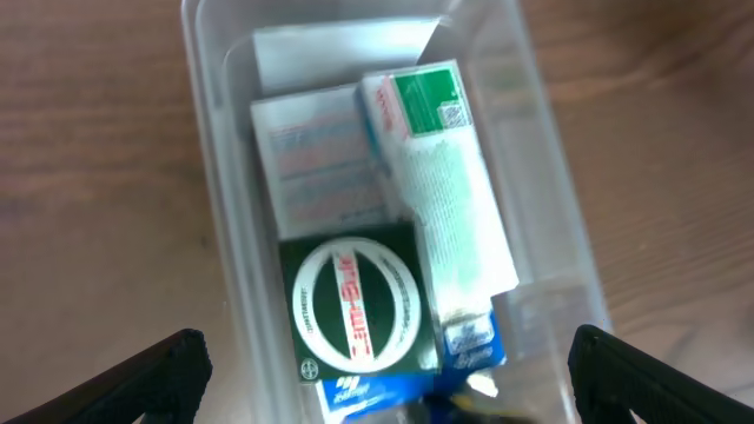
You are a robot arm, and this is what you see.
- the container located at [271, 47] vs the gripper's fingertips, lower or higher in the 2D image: higher
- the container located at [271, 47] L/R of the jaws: left
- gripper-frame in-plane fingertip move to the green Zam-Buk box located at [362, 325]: left 0.01 meters, down 0.04 meters
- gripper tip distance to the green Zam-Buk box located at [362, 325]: 0.07 meters
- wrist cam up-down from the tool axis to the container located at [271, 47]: up 0.06 meters
